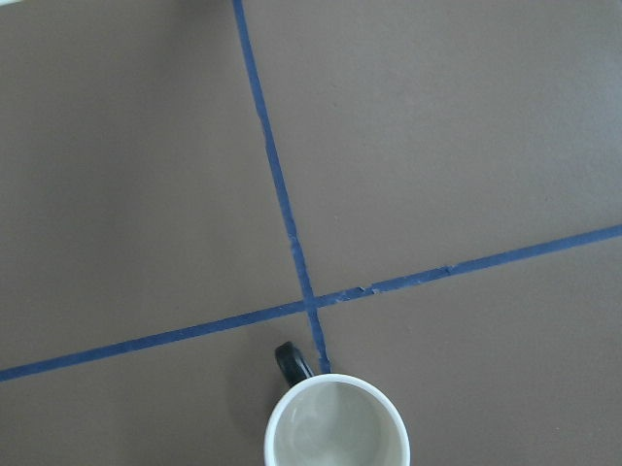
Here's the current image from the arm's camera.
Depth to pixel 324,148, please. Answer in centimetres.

44.3 centimetres

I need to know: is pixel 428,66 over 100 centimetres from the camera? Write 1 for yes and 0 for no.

0

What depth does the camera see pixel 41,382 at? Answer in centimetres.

39.9 centimetres

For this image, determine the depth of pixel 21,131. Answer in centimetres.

46.2 centimetres

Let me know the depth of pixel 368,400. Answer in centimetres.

38.3 centimetres

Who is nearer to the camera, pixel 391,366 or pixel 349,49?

pixel 391,366

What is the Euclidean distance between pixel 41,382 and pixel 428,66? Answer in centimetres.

47.3 centimetres

